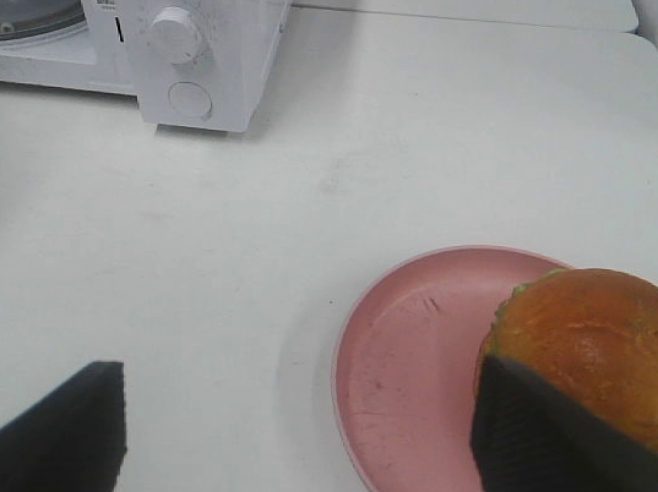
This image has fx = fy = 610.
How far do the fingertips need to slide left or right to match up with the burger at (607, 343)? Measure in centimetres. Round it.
14 cm to the right
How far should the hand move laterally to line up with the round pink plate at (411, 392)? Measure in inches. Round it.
3 in to the right
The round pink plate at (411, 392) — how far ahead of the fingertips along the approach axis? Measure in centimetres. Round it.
22 cm
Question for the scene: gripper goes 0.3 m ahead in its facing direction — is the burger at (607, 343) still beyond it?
no
